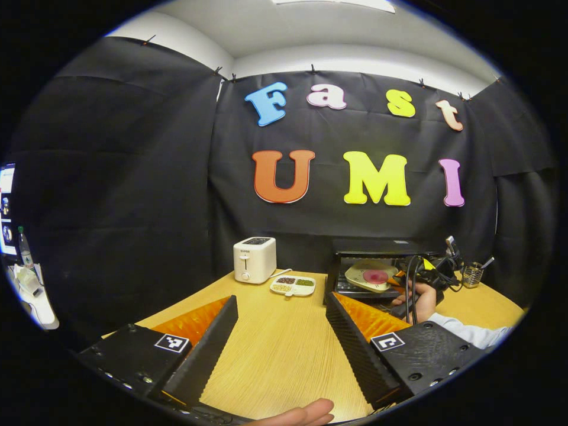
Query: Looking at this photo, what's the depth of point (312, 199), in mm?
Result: The range from the camera to point (312, 199) is 873 mm.
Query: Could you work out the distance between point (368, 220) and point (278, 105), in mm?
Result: Point (368, 220) and point (278, 105) are 867 mm apart.
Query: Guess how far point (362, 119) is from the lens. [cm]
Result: The estimated depth of point (362, 119) from the camera is 82.6 cm.
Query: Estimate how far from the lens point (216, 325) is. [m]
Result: Point (216, 325) has a depth from the camera of 0.091 m.
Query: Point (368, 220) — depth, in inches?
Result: Along the camera's viewing axis, point (368, 220) is 31.7 in out.
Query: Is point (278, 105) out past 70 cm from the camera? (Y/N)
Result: Y.
